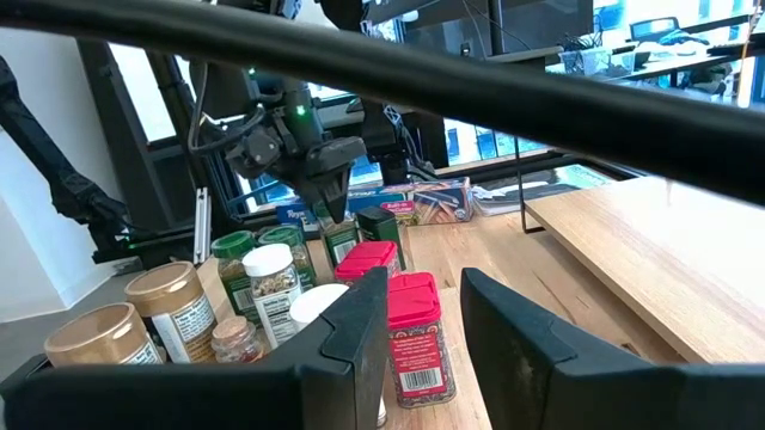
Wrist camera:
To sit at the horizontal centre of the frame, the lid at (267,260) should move right.
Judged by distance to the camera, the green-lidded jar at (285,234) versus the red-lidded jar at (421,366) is farther.
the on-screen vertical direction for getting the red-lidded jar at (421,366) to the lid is up
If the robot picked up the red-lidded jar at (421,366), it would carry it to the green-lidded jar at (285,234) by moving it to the left in the frame.
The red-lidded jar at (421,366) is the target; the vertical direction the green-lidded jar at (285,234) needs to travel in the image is down.
